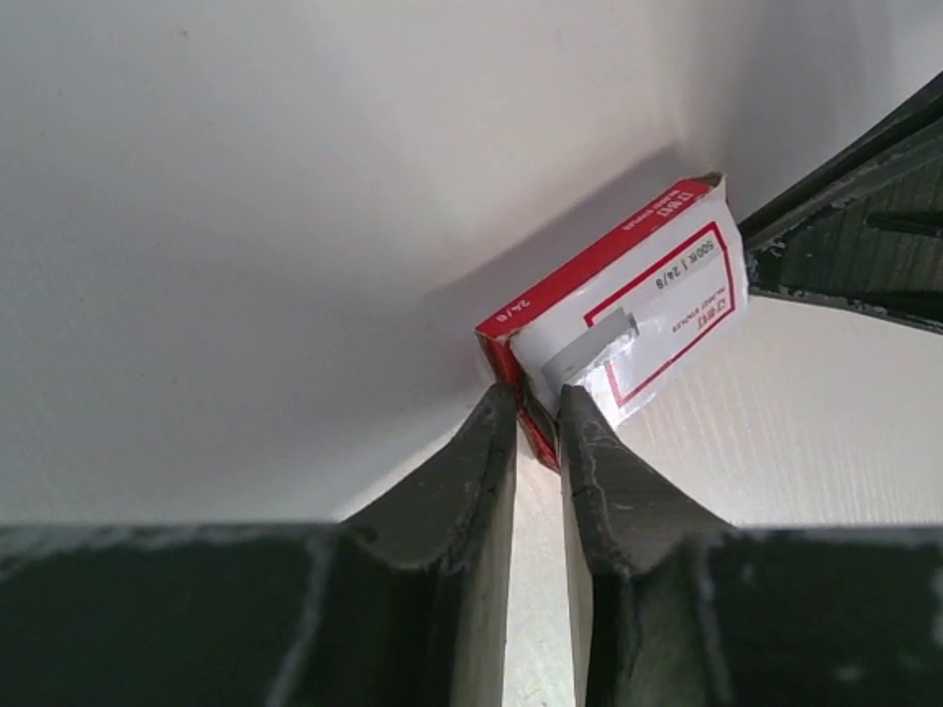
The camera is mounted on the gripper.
Quick check: fingertips to the box at pixel (601, 330), along the approach axis, how far? Answer in a sentence.
The box at pixel (601, 330) lies ahead of the gripper tips, along the gripper axis, by 0.5 inches.
What's the left-right separation from the fingertips to the box at pixel (601, 330)? Answer in a sentence.
The TCP must translate sideways to align with the box at pixel (601, 330), by 0.5 inches right.
